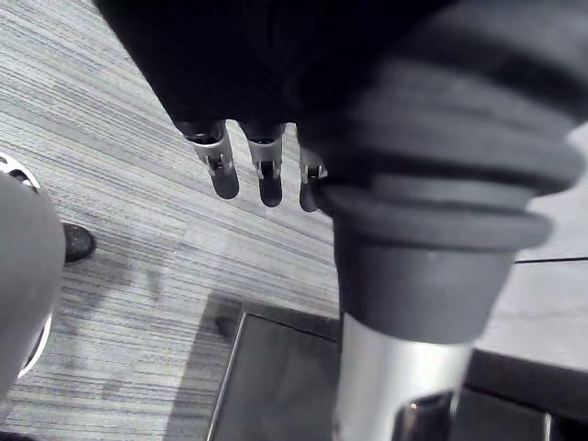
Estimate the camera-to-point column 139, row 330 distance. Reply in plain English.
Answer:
It's 507 millimeters away.
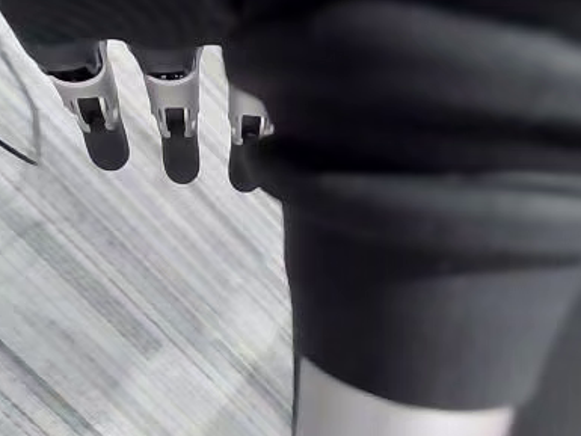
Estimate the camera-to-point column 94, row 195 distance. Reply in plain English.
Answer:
It's 579 millimeters away.
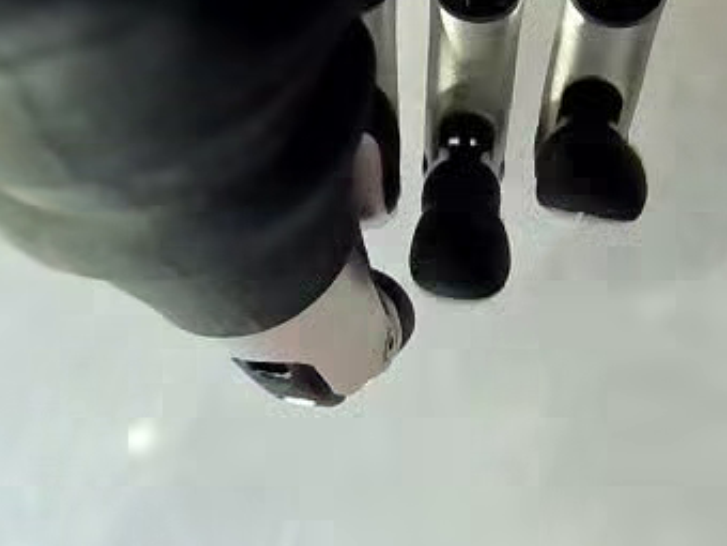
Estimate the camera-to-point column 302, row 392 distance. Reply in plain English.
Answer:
It's 101 millimeters away.
